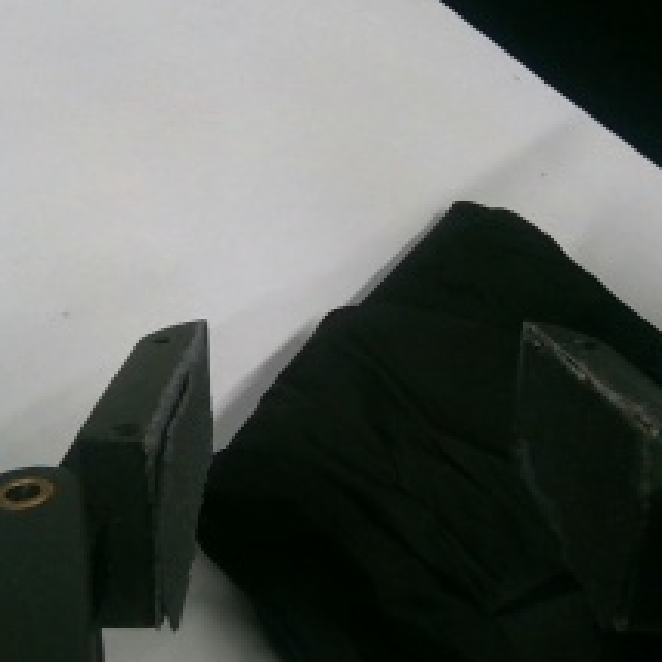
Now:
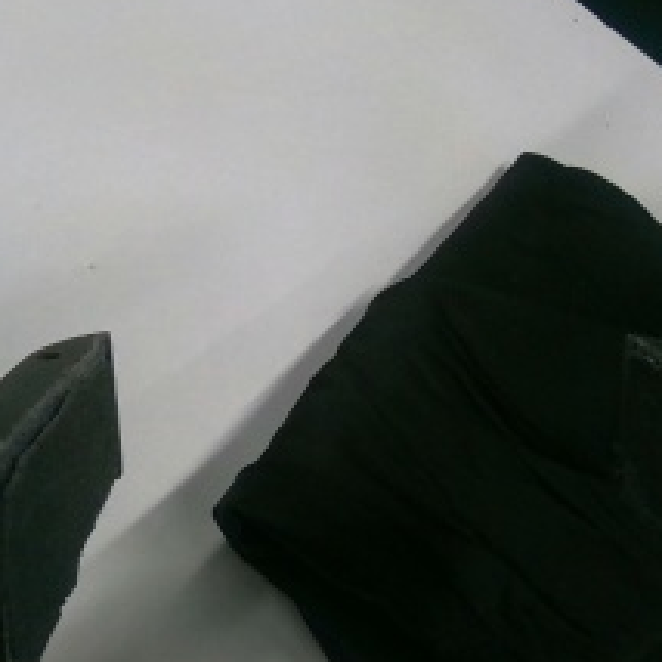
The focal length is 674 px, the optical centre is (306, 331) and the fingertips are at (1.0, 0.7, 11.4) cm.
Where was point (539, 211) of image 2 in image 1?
[466, 250]
